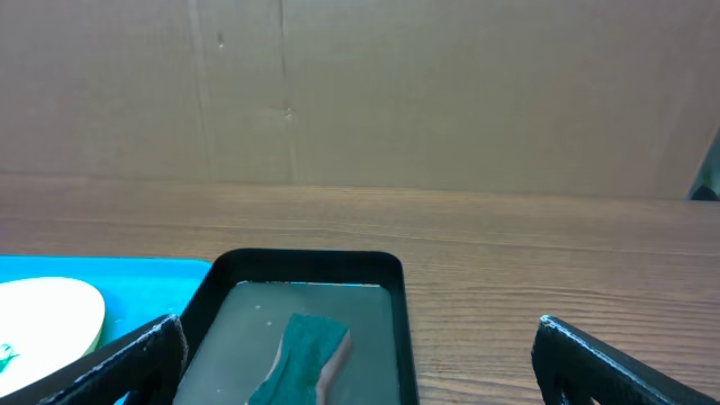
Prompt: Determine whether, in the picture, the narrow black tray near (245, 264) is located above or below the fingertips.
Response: above

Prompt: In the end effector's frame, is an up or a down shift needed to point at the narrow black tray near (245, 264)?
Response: down

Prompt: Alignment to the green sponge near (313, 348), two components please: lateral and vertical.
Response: left: 0.035 m; down: 0.152 m

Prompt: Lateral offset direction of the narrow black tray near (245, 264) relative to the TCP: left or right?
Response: left

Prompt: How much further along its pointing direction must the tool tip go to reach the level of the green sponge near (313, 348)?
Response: 0.139 m

